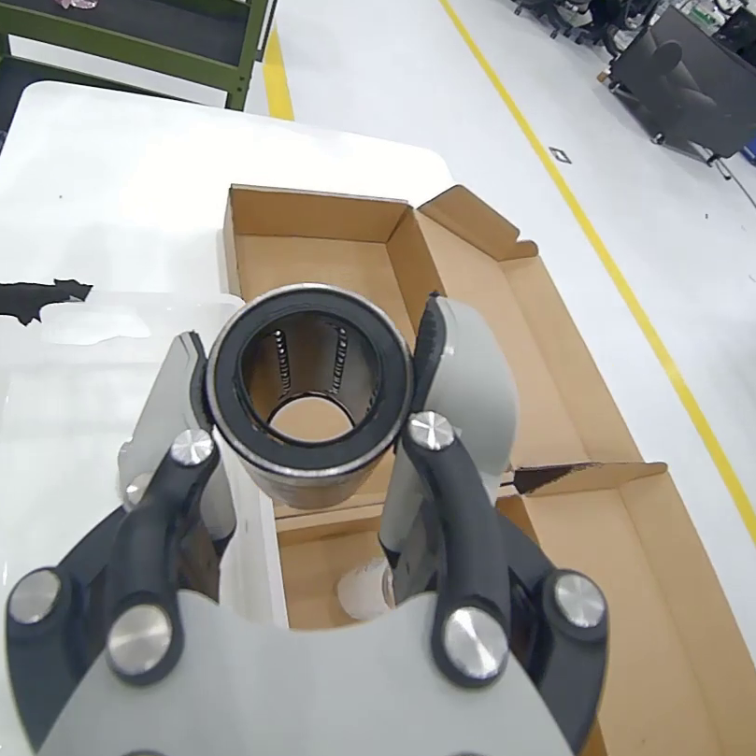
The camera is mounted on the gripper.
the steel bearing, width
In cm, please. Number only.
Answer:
5.1
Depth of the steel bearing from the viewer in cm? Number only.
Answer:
10.2
